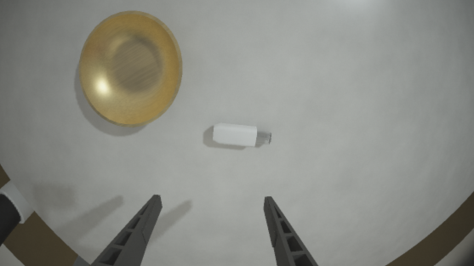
L/R offset to the plug at pixel column 240, row 135 from the tips, in inches? Format: JSON Positive means right. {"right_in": 0.9}
State the lateral offset of the bowl at pixel column 130, row 69 with respect to the gripper tips. Give it in inches. Format: JSON Use signs: + is right. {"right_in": -3.2}
I'm the arm. In my wrist camera, how far is the plug at pixel column 240, row 135 above or below where I'm pointing, in inches? Format: JSON Count up as positive. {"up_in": 1.2}
would 1 inch of forward travel leave the gripper short of the plug at pixel column 240, row 135
Format: JSON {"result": true}
How big a vertical shift, in the gripper's own frame, aims the gripper at the bowl at pixel column 130, row 69, in inches? Format: JSON Positive means up. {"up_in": 3.8}
If the gripper moves 2 inches in the direction it points, is it still short of the bowl at pixel column 130, row 69, or not? Format: JSON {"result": true}
Which is closer to the end-of-arm tool, the spot at pixel column 32, row 173 or the spot at pixel column 213, row 161? Format: JSON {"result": "spot at pixel column 213, row 161"}
